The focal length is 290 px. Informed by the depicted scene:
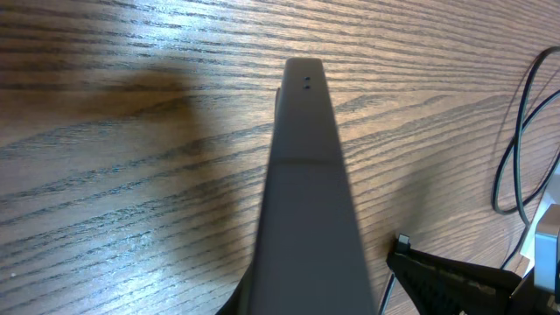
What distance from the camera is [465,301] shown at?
63mm

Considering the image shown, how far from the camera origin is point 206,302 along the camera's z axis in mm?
154

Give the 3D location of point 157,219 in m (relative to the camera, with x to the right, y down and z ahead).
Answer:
(-0.054, 0.027, 0.124)

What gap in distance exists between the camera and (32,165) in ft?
0.312

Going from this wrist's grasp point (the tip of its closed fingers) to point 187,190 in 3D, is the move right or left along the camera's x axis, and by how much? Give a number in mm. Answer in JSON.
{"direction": "left", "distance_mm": 40}

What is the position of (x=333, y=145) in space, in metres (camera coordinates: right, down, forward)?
(0.011, -0.003, 0.061)

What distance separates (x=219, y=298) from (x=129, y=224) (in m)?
0.071

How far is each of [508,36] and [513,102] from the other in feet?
0.236

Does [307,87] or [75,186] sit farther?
[75,186]

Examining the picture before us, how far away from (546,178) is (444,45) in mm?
339

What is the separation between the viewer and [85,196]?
106mm

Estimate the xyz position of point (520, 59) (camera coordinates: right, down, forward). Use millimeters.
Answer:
(207, -86, 243)

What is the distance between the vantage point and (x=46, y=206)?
0.331ft

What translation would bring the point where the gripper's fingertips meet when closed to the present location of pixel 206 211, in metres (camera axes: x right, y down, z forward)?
(-0.034, -0.008, 0.040)

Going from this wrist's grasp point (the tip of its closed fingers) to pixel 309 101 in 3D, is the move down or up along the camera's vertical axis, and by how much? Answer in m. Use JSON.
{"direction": "up", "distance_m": 0.049}

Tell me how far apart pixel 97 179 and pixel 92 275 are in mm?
43

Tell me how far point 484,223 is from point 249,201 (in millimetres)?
319

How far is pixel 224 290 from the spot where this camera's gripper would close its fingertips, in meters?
0.080

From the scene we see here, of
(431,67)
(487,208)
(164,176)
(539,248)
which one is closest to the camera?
(164,176)

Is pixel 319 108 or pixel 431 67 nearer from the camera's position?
pixel 319 108

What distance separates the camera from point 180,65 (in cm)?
10.8

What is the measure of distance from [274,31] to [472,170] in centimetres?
24.2

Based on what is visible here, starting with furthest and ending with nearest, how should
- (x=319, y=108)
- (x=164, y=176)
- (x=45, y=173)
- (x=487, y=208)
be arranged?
(x=487, y=208) → (x=164, y=176) → (x=45, y=173) → (x=319, y=108)

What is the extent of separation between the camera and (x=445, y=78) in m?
0.198

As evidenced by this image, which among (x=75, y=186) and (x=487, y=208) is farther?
(x=487, y=208)

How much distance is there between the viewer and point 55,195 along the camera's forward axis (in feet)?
0.332

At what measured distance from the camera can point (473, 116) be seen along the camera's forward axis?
0.772ft
